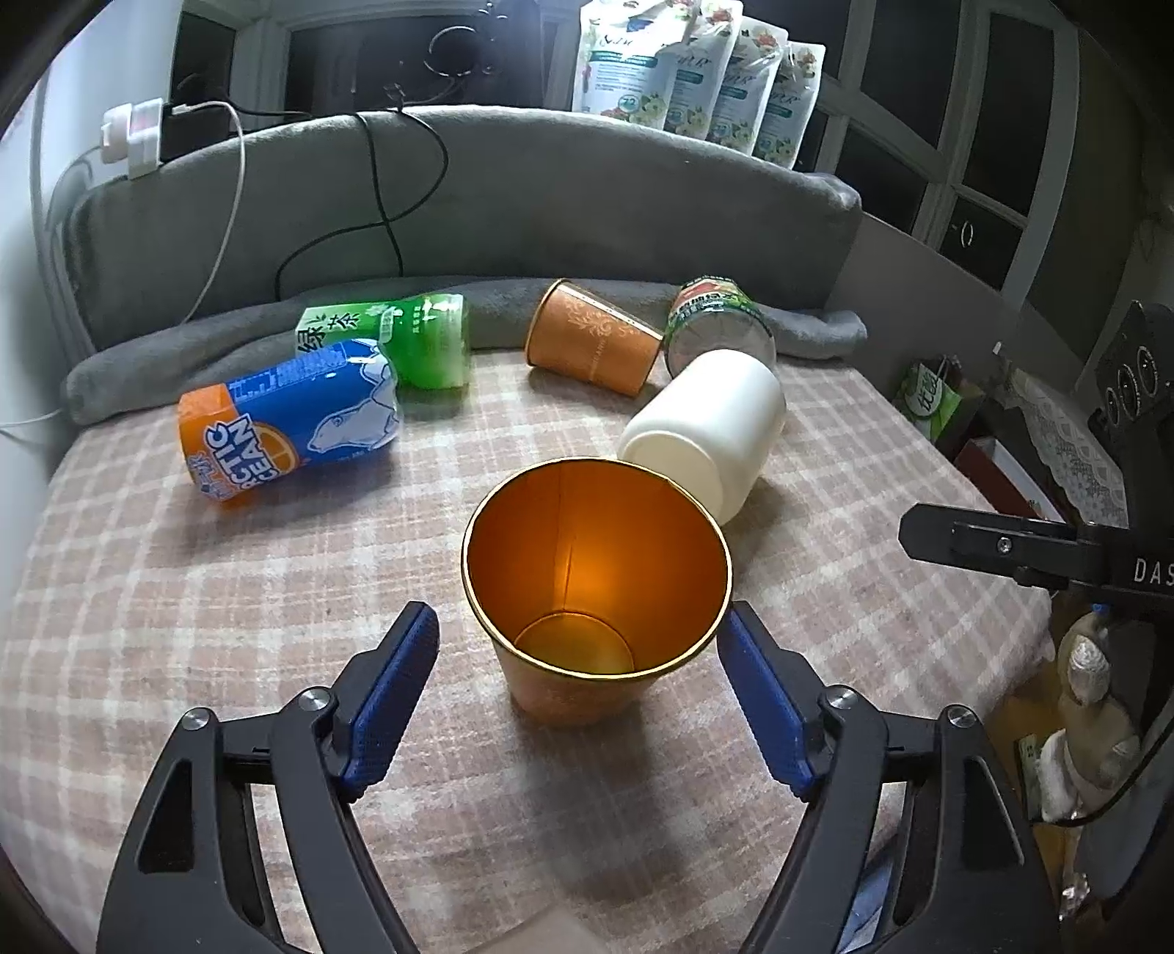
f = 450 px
At full length, the orange cup at <580, 336> measures close to 9cm.
Between the orange cup at <580, 336> and the white cup at <706, 432>, the one lying at greater depth is the orange cup.
